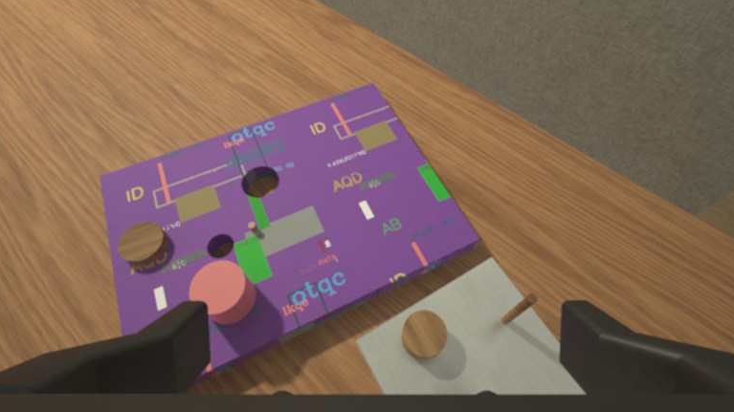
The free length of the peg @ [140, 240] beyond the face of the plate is 0.7 cm.
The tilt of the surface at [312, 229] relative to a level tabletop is 0 deg.
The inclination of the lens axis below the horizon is 61 deg.
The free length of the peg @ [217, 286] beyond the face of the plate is 2.2 cm.
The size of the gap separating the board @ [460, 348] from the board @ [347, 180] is 1.3 cm.
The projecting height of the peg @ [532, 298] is 4.4 cm.
